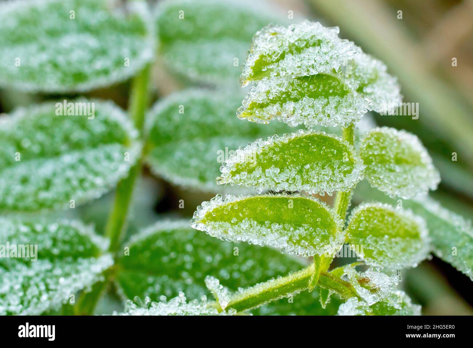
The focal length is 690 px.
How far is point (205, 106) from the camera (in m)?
0.078
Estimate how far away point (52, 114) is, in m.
0.076
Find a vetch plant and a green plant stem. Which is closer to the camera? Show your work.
Vetch plant: pixel (321, 168), depth ≈ 4.7 cm
Green plant stem: pixel (119, 194), depth ≈ 7.2 cm
Compare the depths: 4.7 < 7.2
Closer to the camera: vetch plant
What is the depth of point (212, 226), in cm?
4.6
